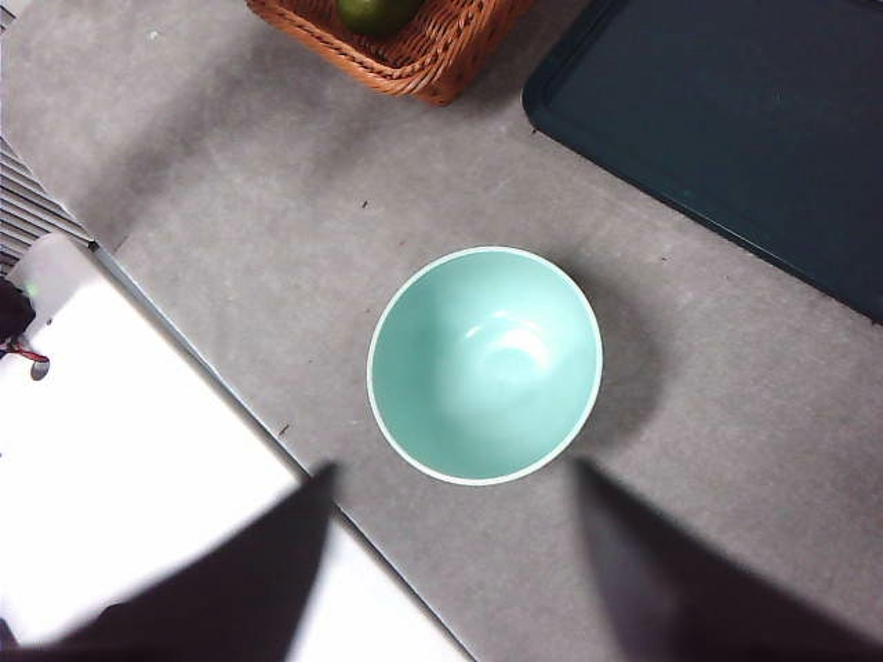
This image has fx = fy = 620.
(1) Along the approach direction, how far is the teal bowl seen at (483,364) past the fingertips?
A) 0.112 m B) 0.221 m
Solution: B
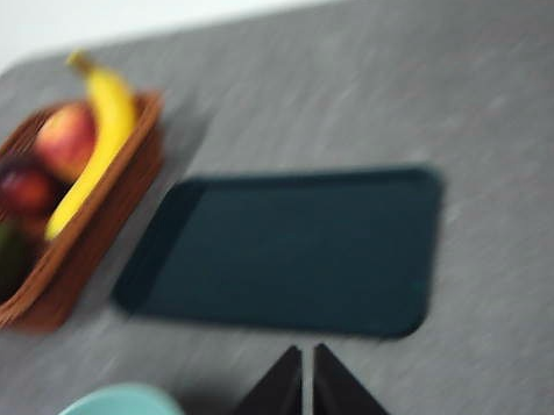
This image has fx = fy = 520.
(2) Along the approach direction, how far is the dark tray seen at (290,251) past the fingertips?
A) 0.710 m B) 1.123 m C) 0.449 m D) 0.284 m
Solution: D
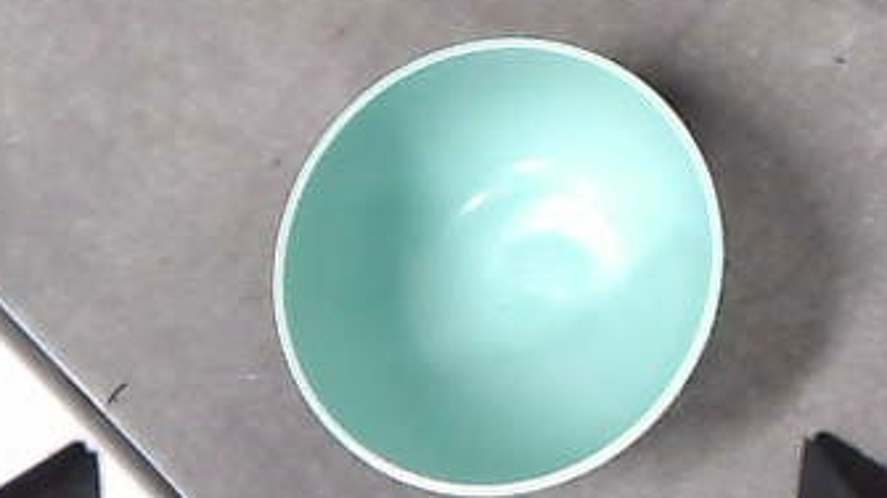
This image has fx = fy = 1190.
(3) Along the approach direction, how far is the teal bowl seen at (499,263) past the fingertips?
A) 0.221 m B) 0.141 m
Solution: A
